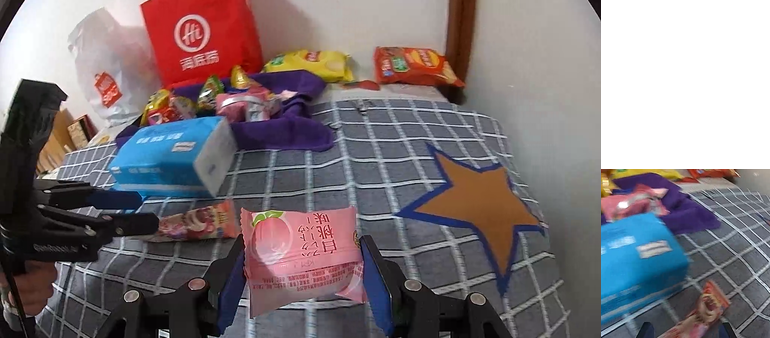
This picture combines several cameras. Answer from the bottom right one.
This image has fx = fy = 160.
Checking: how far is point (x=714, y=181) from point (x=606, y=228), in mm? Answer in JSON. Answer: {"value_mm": 404}
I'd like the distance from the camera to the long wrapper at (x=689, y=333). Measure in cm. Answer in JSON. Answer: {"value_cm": 12.6}
